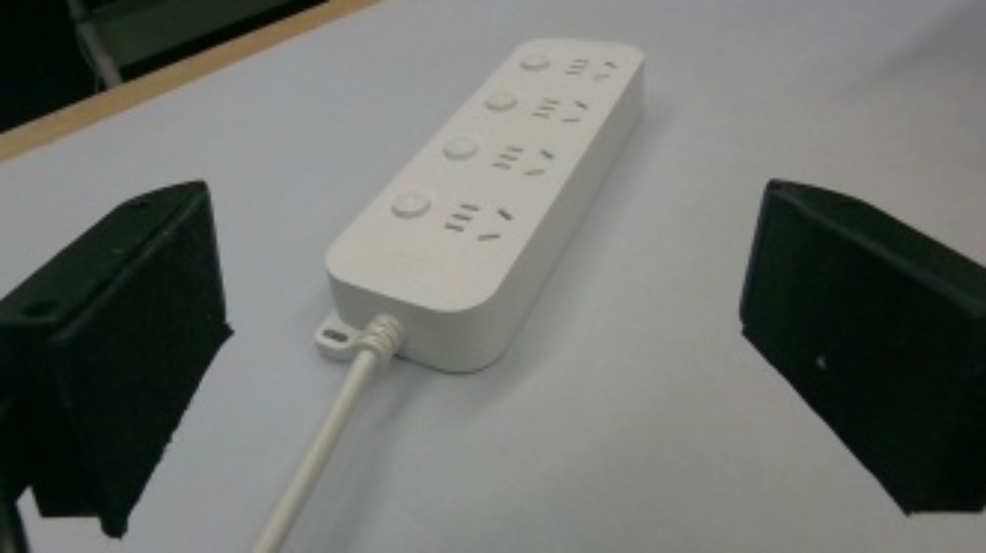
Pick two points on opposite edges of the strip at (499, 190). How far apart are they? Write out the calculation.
Physical span ≈ 7.5 cm
Edge pixels: (425, 147), (571, 232)
Apparent span = √((571 − 425)² + (232 − 147)²) = 169 px
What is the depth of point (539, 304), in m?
0.249
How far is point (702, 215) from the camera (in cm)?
27.4
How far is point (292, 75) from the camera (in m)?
0.445
